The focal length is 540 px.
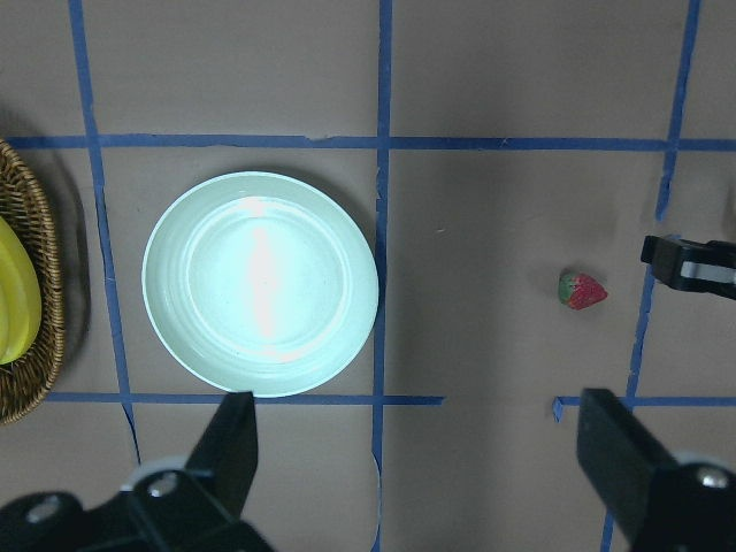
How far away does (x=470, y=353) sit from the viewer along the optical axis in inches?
19.49

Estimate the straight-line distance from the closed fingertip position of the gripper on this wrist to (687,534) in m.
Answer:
0.09

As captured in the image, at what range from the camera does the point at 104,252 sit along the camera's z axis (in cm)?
46.6

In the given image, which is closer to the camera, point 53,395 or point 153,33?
point 153,33

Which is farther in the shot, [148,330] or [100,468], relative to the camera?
[100,468]

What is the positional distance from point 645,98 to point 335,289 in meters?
0.30

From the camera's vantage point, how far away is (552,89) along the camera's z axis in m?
0.43

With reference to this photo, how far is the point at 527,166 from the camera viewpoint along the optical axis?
446 millimetres

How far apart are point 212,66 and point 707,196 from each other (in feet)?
1.39

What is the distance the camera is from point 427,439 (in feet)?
1.71

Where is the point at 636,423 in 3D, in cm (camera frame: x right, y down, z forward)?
(5.9, 3.4, 12.3)

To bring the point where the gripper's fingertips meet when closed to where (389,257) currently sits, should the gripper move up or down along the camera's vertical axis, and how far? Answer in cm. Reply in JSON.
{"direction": "up", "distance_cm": 5.3}

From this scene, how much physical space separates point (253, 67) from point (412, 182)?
155 mm

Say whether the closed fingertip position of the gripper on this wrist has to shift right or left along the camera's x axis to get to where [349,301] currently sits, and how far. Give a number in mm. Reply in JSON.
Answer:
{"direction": "left", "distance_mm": 36}

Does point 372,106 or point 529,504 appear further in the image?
point 529,504

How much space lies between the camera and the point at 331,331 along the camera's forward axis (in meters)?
0.48

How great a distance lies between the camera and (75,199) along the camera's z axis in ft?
1.49

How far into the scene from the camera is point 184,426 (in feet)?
1.69

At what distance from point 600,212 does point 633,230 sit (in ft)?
0.11

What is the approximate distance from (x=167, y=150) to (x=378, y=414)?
30.1 centimetres

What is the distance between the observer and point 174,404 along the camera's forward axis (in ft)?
1.67

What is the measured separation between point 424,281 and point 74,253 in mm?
306

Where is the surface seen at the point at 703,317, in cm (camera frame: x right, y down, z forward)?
(29.5, 4.0, 48.6)

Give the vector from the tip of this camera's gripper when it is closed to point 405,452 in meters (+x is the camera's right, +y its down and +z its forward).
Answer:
(0.016, 0.136, 0.366)

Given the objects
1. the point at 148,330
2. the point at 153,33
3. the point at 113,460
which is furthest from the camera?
the point at 113,460

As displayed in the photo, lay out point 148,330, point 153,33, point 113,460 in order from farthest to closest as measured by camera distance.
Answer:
point 113,460 > point 148,330 > point 153,33

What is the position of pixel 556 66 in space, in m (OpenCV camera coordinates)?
(0.141, -0.164, 0.424)
